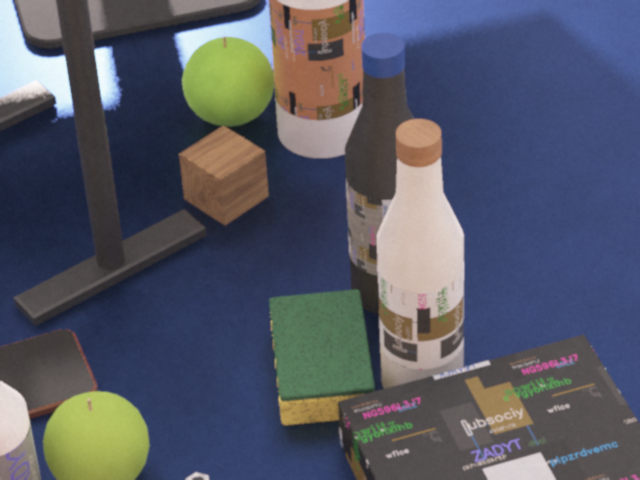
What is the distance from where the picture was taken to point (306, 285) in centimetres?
160.8

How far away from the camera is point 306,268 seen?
1.622 m

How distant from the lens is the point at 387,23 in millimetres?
1859

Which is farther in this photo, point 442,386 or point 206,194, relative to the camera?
point 206,194

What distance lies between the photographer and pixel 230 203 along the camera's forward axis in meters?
1.656

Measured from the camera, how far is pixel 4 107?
1773mm

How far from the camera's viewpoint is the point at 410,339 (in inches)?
57.49

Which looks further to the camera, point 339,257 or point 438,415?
point 339,257

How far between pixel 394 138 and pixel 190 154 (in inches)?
9.35

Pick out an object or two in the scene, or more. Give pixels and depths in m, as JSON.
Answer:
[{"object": "bottle", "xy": [420, 265], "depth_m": 1.413}]

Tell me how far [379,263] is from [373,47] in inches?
5.92

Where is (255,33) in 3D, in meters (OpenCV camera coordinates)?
(-0.058, -0.184, 1.857)

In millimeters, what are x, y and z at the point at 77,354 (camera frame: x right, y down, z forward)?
(-181, 85, 1550)

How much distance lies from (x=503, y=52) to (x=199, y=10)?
277mm

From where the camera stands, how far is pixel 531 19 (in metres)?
1.854

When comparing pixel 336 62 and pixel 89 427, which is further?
pixel 336 62

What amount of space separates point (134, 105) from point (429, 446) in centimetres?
50.7

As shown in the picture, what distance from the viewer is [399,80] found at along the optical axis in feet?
4.777
